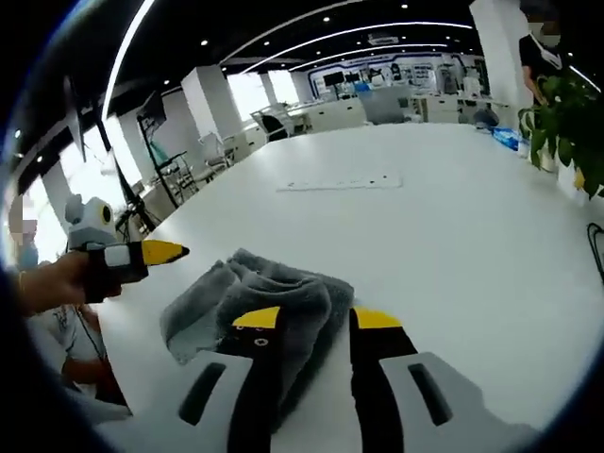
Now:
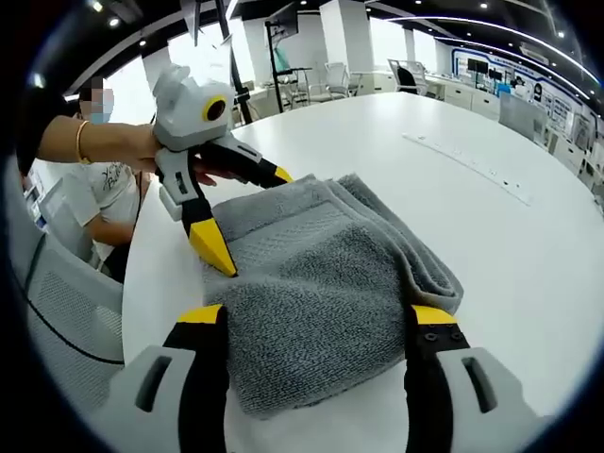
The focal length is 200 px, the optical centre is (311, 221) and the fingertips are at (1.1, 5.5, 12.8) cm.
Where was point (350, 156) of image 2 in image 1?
[242, 227]
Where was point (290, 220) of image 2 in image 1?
[218, 306]
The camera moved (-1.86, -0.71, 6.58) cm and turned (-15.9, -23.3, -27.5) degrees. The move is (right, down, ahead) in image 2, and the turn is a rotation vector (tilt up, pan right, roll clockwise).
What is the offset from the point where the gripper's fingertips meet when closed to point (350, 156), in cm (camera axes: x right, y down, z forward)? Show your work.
In image 1: (242, 227)
Lens distortion: too large to triangulate
Depth by eye ≈ 32.2 cm
Right of the camera ≈ 6.6 cm
Down from the camera ≈ -11.2 cm
From the fingertips = (right, down, depth) - fingertips = (6.6, -11.2, 32.2) - (1.1, 5.5, 12.8) = (5.5, -16.7, 19.4) cm
Would the fingertips close on that exact spot? no
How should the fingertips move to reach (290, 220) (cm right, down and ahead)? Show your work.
In image 1: (218, 306)
Lens distortion: too large to triangulate
Depth by eye ≈ 18.2 cm
Right of the camera = (x - centre x) × depth / focal length = (290 - 311) × 18.2 / 200 = -1.9 cm
Down from the camera = (y - centre y) × depth / focal length = (220 - 221) × 18.2 / 200 = -0.1 cm
From the fingertips = (right, down, depth) - fingertips = (-1.9, -0.1, 18.2) - (1.1, 5.5, 12.8) = (-3.0, -5.6, 5.4) cm
Would the fingertips close on that exact spot? no
